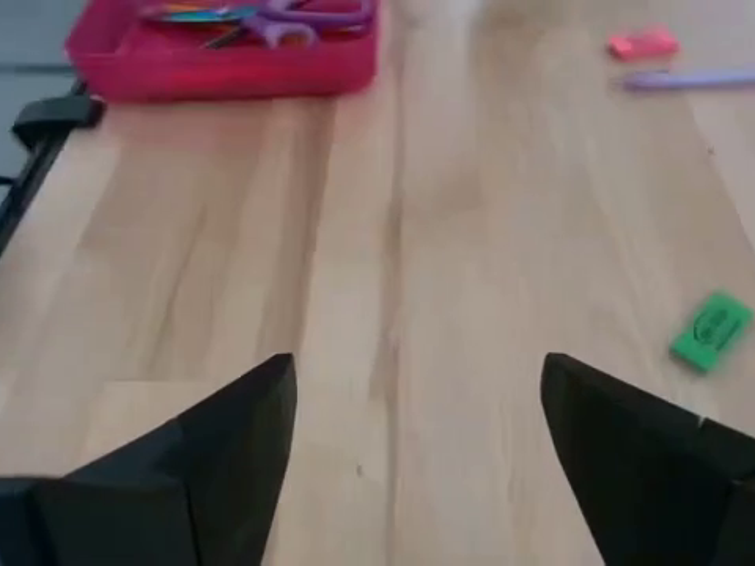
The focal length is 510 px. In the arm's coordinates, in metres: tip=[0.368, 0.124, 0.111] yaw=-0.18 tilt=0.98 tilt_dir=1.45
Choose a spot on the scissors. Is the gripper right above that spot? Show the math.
Scissors: at (283, 29)
Going straight down, the gripper lands at: (418, 500)
Gap right in the image ~ -0.077 m
Gap up in the image ~ 0.306 m
Image right, in the arm's axes = (cos(yaw), sin(yaw)) = (cos(-0.18), sin(-0.18)) = (0.984, -0.179)
Image up, in the arm's axes = (-sin(yaw), cos(yaw)) = (0.179, 0.984)
Move = gap right * image right + gap up * image up = -0.077 * (0.984, -0.179) + 0.306 * (0.179, 0.984) = (-0.021, 0.315) m
New position = tip + move = (0.368, 0.124) + (-0.021, 0.315) = (0.347, 0.439) m
Length of the move = sqrt((-0.021)**2 + 0.315**2) = 0.316 m
Lined up (within 0.02 m)? 0.316 >= 0.02, so no
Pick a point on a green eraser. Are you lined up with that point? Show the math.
Green eraser: at (721, 319)
Going straight down, the gripper lands at: (418, 500)
Gap right in the image ~ 0.147 m
Gap up in the image ~ 0.076 m
Image right, in the arm's axes = (cos(yaw), sin(yaw)) = (cos(-0.18), sin(-0.18)) = (0.984, -0.179)
Image up, in the arm's axes = (-sin(yaw), cos(yaw)) = (0.179, 0.984)
Move = gap right * image right + gap up * image up = 0.147 * (0.984, -0.179) + 0.076 * (0.179, 0.984) = (0.158, 0.048) m
New position = tip + move = (0.368, 0.124) + (0.158, 0.048) = (0.526, 0.172) m
Length of the move = sqrt(0.158**2 + 0.048**2) = 0.165 m
Lined up (within 0.02 m)? 0.165 >= 0.02, so no
